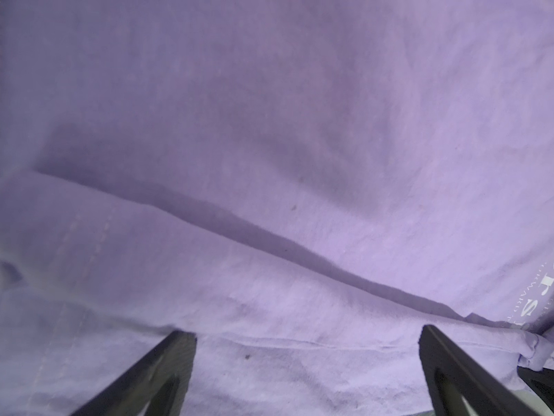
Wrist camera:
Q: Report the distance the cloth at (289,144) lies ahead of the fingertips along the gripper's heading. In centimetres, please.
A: 3.2 centimeters.
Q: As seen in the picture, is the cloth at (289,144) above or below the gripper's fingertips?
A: Above.
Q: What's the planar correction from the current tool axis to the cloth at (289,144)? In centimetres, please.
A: 0.6 centimeters to the left, 6.6 centimeters up.
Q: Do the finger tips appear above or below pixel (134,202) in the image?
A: Below.
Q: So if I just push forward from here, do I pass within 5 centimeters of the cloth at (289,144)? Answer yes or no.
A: No.
